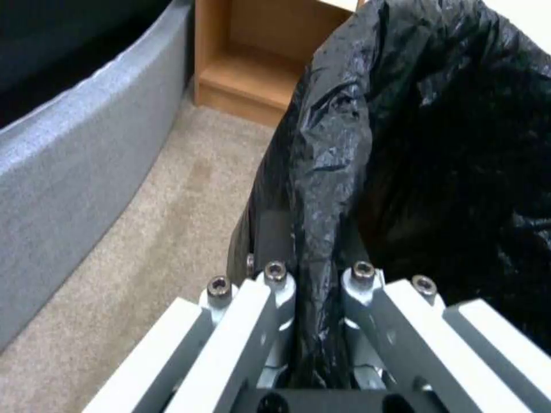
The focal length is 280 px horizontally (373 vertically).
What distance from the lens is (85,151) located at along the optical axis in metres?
0.402

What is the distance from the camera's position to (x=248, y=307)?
7.6 cm

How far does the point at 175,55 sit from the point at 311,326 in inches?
27.86

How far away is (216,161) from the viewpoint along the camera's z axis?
681 mm

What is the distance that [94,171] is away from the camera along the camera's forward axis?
429 millimetres

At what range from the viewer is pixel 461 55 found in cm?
16.3

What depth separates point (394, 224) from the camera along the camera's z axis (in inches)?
9.00

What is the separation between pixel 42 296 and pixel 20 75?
8.67 inches

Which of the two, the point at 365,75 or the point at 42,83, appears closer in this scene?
the point at 365,75

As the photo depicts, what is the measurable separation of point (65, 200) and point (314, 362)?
0.430 metres

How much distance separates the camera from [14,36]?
1.024 feet

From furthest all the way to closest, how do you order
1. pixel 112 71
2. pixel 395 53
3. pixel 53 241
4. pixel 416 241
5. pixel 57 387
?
pixel 112 71, pixel 53 241, pixel 57 387, pixel 416 241, pixel 395 53

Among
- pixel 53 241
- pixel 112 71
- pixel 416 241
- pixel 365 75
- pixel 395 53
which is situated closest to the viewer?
pixel 365 75

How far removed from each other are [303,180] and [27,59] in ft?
1.308

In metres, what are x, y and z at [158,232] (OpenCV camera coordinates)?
(-0.217, 0.037, 0.520)

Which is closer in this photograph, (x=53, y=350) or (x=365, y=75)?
(x=365, y=75)

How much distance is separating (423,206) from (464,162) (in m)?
0.036

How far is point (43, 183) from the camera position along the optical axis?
34.7 centimetres

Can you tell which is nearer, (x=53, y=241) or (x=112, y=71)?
(x=53, y=241)

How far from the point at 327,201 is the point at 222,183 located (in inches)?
21.89

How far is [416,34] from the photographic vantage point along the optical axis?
0.151 meters

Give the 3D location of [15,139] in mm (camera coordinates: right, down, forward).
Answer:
(-298, -56, 319)

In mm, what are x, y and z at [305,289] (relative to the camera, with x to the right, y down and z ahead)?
(9, 20, 90)
